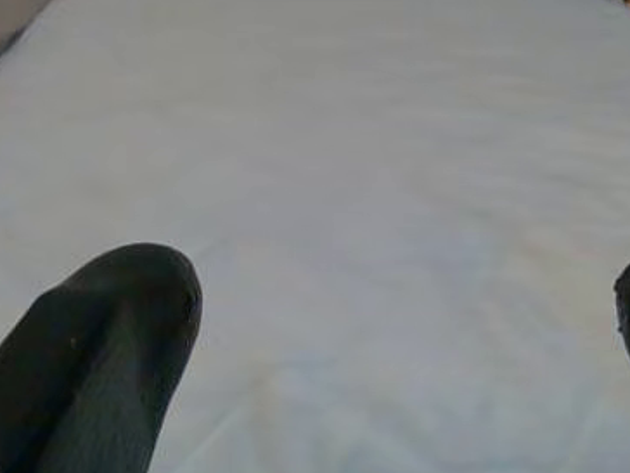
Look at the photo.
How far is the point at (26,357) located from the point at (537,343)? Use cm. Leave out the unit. 32
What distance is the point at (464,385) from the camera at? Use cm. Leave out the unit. 33
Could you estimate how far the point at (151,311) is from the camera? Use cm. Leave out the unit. 9
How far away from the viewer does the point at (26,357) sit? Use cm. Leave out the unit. 7
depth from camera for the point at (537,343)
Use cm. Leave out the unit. 36
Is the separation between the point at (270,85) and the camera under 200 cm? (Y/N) Y
